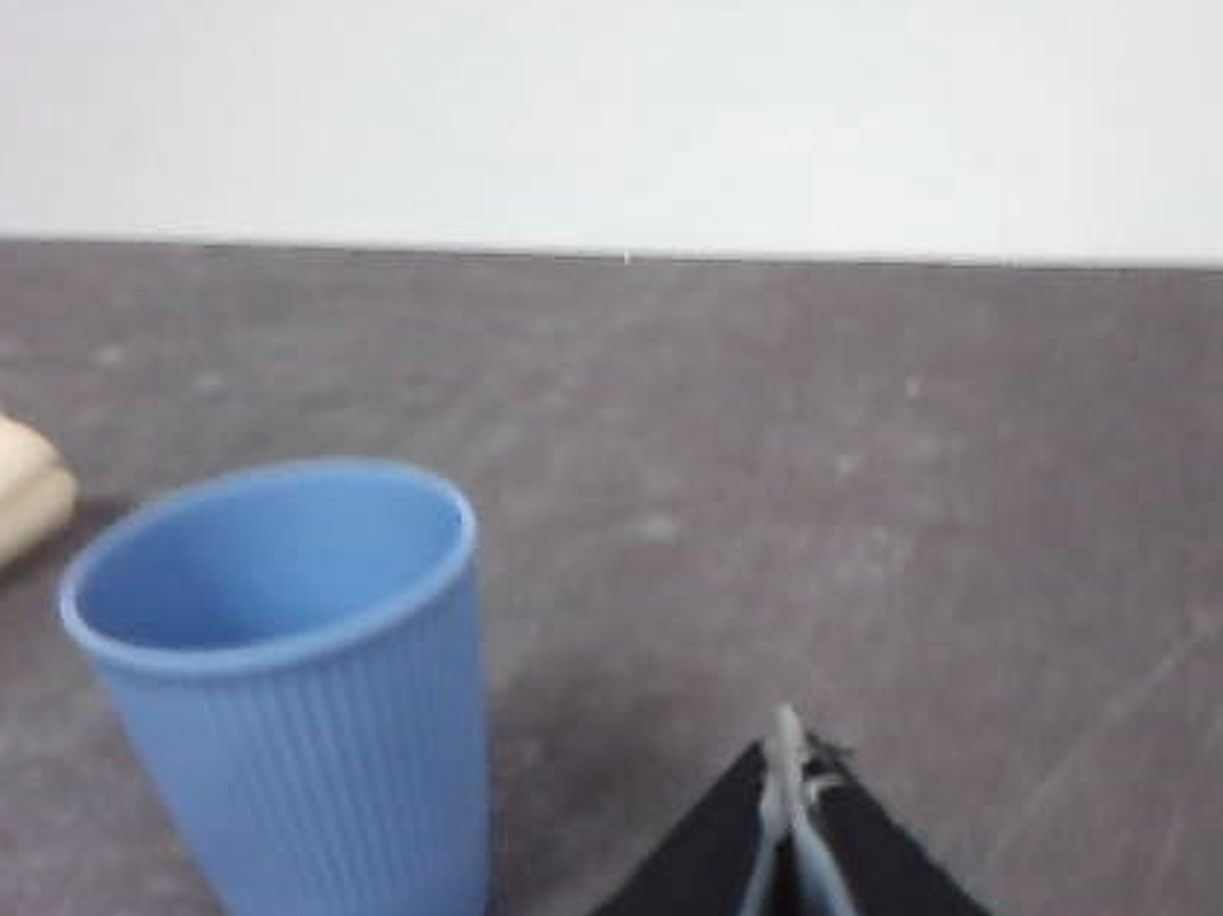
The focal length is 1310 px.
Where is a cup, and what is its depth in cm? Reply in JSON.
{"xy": [307, 701], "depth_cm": 25.5}
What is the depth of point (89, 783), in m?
0.378
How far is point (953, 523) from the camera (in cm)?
48.9
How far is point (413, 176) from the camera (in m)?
0.779
